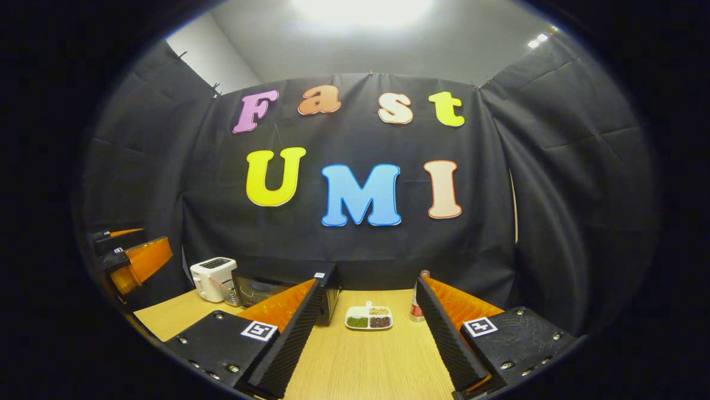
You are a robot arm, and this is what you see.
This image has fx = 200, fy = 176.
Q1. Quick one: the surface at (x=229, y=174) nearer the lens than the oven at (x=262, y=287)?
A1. nope

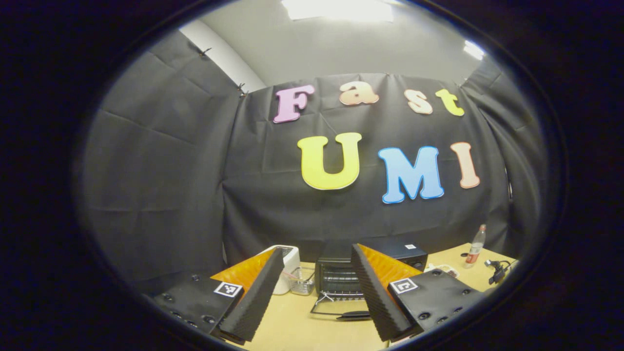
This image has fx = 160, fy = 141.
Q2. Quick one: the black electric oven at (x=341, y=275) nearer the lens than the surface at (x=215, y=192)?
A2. yep

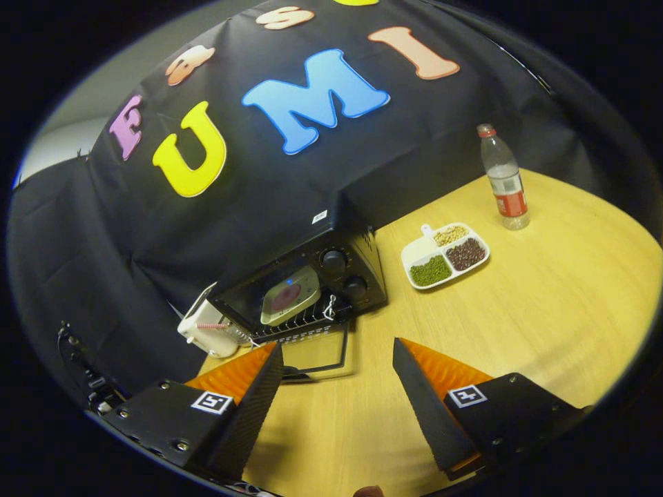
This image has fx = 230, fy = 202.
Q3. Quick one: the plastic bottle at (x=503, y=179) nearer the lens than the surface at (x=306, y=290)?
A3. yep

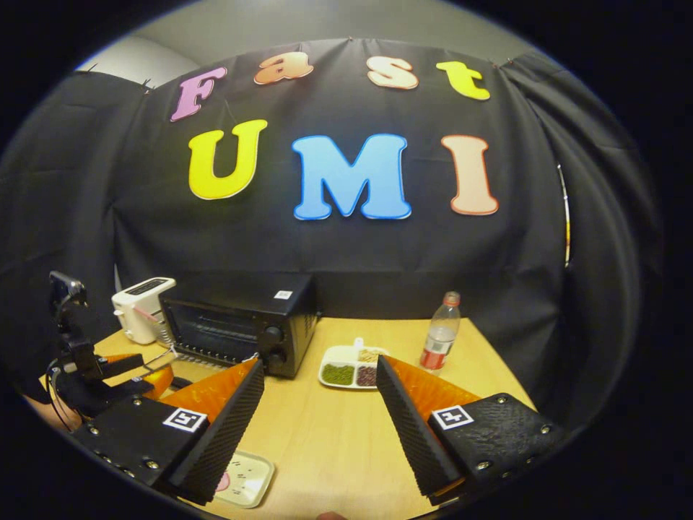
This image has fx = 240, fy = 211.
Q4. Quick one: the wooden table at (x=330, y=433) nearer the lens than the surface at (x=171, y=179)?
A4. yep

